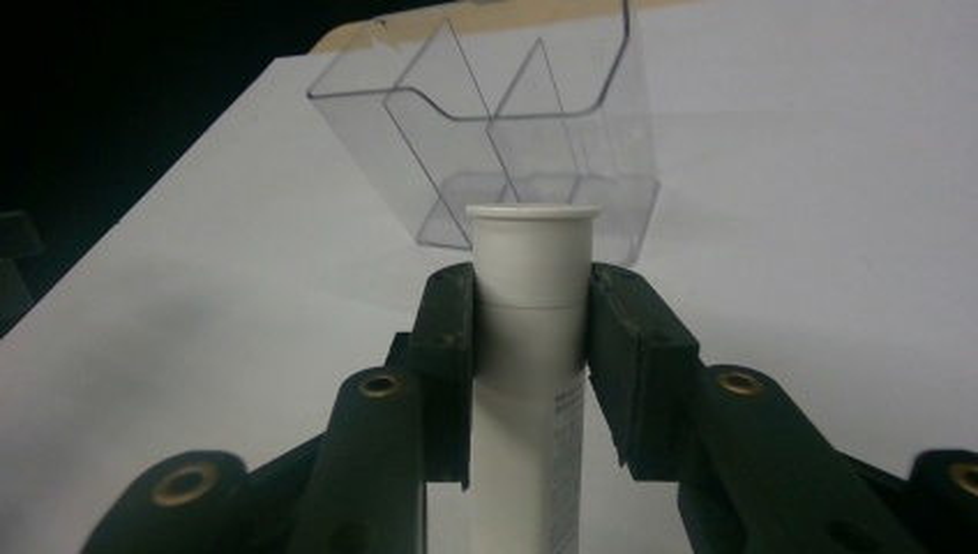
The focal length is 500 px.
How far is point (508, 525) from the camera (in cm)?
8.7
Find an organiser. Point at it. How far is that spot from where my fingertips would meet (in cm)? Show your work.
Where the fingertips would meet: at (527, 305), depth ≈ 11.2 cm
Organiser: at (483, 135), depth ≈ 18.3 cm
Ahead = object depth - fingertip depth = 18.3 - 11.2 = 7.1 cm
Right of the fingertips ≈ -1.1 cm
Down from the fingertips ≈ -5.8 cm
Total distance = sqrt(ahead^2 + right^2 + down^2) = sqrt(7.1^2 + (-1.1)^2 + (-5.8)^2) = 9.2 cm
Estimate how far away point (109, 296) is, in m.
0.381
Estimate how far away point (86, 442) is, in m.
0.290
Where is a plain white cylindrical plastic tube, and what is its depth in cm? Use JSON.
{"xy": [531, 236], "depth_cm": 8.6}
